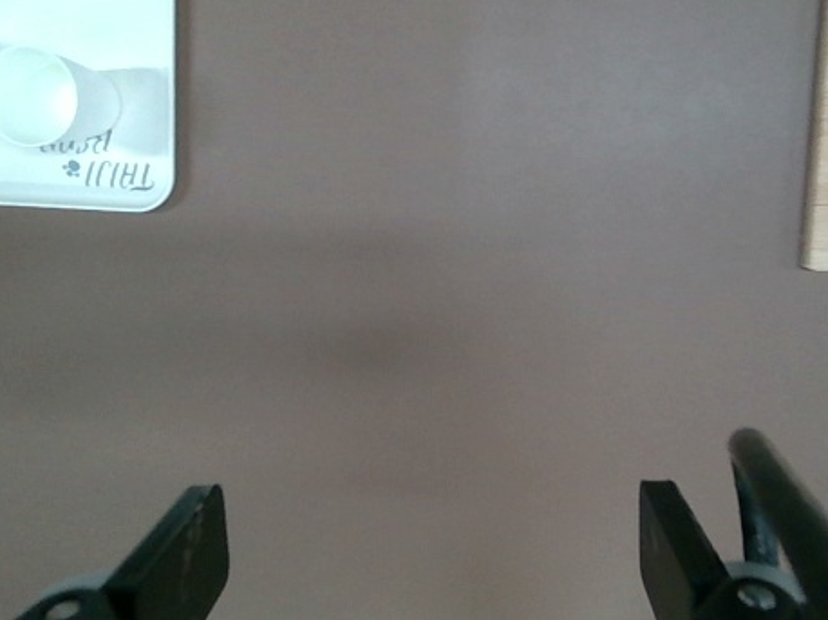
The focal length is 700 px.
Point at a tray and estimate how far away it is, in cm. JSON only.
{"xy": [132, 0], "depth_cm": 59.7}
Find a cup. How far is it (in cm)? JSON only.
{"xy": [29, 94], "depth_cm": 56.2}
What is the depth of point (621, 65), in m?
0.587
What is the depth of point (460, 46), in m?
0.592
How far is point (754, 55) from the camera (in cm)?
58.1
